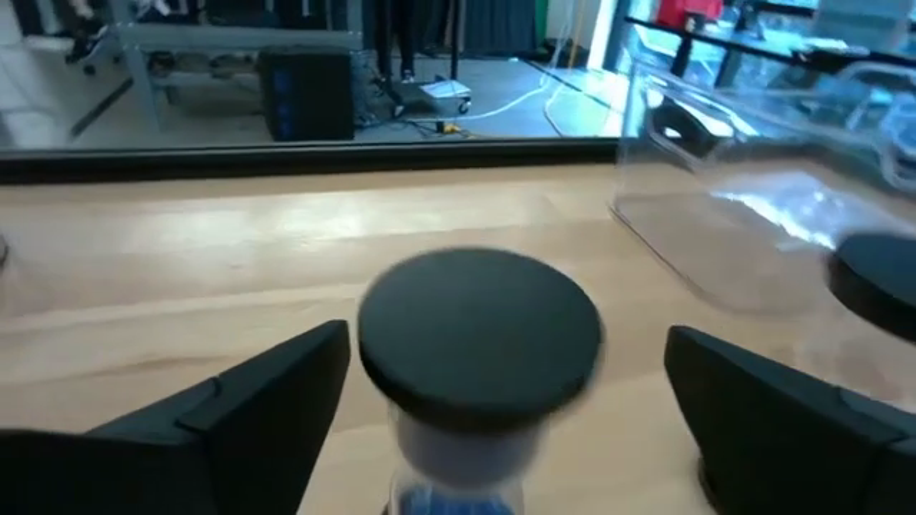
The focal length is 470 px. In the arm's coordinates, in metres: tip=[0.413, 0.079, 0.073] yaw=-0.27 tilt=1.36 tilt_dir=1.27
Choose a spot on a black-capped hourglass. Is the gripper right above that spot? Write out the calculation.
Black-capped hourglass: pixel (480, 336)
Where the gripper would land: (505, 343)
Gap right in the picture ≈ -0.009 m
Gap up in the picture ≈ -0.019 m
Picture right, in the arm's axes = (cos(yaw), sin(yaw)) = (cos(-0.27), sin(-0.27)) = (0.964, -0.267)
Picture up, in the arm's axes = (-sin(yaw), cos(yaw)) = (0.267, 0.964)
Move = gap right × picture right + gap up × picture up = -0.009 × (0.964, -0.267) + (-0.019) × (0.267, 0.964) = (-0.014, -0.016) m
Goal = tip + move = (0.413, 0.079) + (-0.014, -0.016) = (0.399, 0.063) m
Length of the move = √((-0.014)² + (-0.016)²) = 0.021 m
Lined up (within 0.02 m)? 0.021 ≥ 0.02, so no
